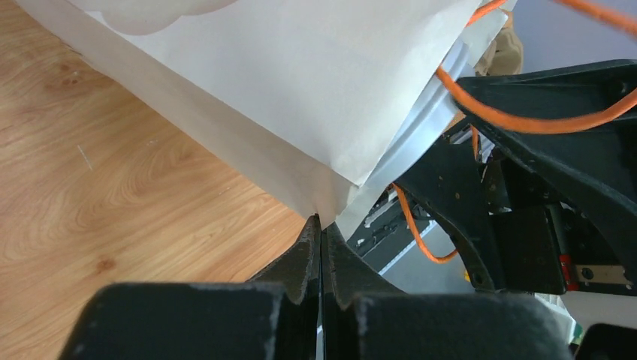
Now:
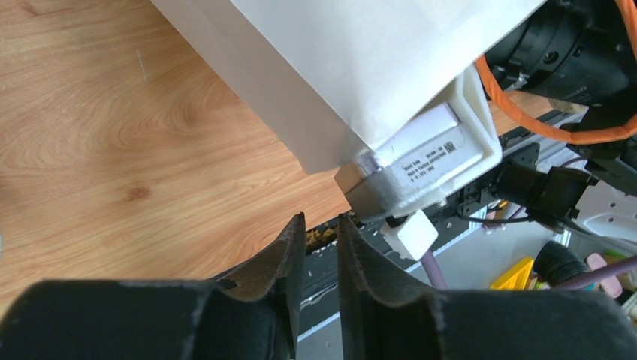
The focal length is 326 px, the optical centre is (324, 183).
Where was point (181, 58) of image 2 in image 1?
[120, 143]
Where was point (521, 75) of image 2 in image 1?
moved
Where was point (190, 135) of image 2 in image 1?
[142, 205]
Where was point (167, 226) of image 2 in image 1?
hidden
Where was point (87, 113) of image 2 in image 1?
[43, 209]
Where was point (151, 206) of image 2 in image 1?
[119, 274]
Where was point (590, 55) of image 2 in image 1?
moved
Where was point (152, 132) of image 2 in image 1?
[106, 210]
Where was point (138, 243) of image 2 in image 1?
hidden
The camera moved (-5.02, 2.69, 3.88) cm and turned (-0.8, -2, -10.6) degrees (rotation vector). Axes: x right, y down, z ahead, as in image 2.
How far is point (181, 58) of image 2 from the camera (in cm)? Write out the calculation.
In image 1: (120, 143)
Lens distortion: small
Without the rotation = (120, 143) rotated by (0.8, 2, 10.6) degrees = (146, 104)
Disparity in y = 104 − 58 = 46 px
Pixels from centre = 104 − 183 = -79 px
Depth = (focal length × move down − pixels from centre × move ahead) / disparity = (326 × 2.69 − (-79) × 3.88) / 46 = (876.94 − (-306.52)) / 46 = 1183.46 / 46 = 25.7 cm
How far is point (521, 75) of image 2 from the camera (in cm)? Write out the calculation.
In image 1: it moved, so can't triangulate
Depth ≈ 15.5 cm
